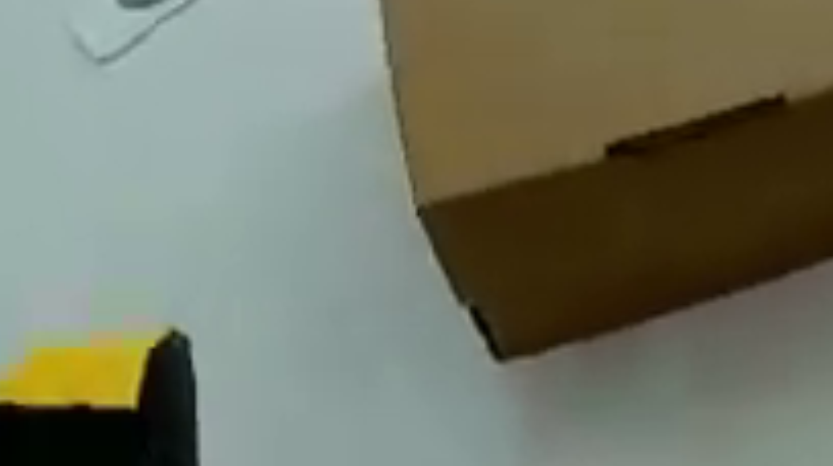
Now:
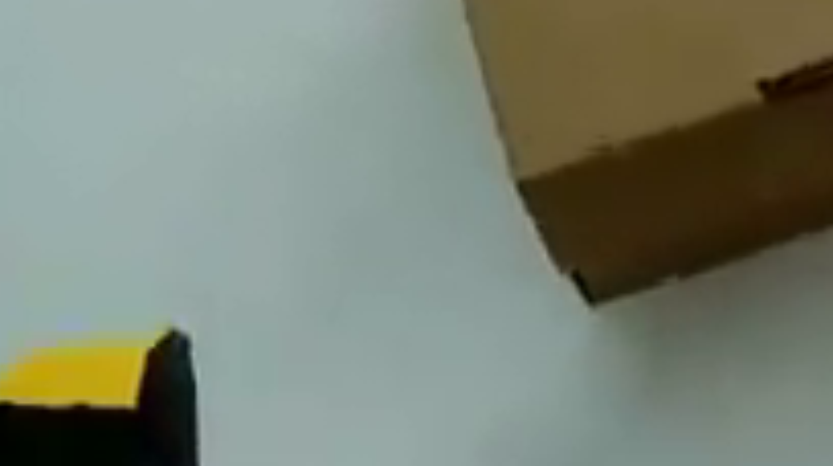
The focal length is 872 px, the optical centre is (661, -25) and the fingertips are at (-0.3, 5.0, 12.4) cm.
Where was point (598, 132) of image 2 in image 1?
[492, 172]
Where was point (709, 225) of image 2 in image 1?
[596, 281]
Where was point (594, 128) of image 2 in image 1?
[489, 170]
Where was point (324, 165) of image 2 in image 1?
[281, 238]
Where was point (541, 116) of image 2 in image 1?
[445, 158]
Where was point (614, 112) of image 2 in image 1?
[507, 158]
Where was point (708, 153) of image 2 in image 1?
[586, 204]
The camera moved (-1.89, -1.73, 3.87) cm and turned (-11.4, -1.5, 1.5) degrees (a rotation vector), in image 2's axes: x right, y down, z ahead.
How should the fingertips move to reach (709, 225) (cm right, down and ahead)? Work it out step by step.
In image 1: (596, 281)
Lens distortion: too large to triangulate
Depth ≈ 17.9 cm
Right of the camera ≈ 1.0 cm
Down from the camera ≈ 5.3 cm
Offset = (right, down, depth) − fingertips = (1.0, 5.3, 17.9) − (-0.3, 5.0, 12.4) = (1.3, 0.3, 5.5) cm
Between the fingers? no
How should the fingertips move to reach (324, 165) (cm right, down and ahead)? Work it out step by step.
In image 1: (281, 238)
Lens distortion: too large to triangulate
Depth ≈ 23.4 cm
Right of the camera ≈ -9.7 cm
Down from the camera ≈ 5.5 cm
Offset = (right, down, depth) − fingertips = (-9.7, 5.5, 23.4) − (-0.3, 5.0, 12.4) = (-9.4, 0.5, 11.0) cm
Between the fingers? no
